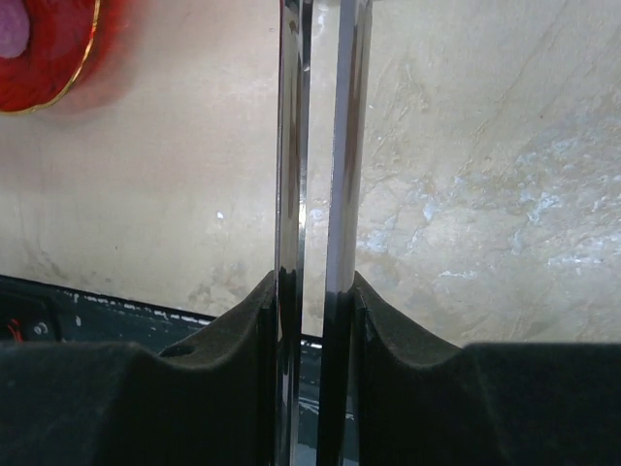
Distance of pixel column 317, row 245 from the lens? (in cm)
28.2cm.
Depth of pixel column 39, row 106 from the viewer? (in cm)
28.3cm.
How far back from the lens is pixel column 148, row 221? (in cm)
33.3cm.
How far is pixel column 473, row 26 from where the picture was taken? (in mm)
203mm.
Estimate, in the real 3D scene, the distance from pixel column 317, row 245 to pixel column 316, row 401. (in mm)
142mm.
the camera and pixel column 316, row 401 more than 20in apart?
No.
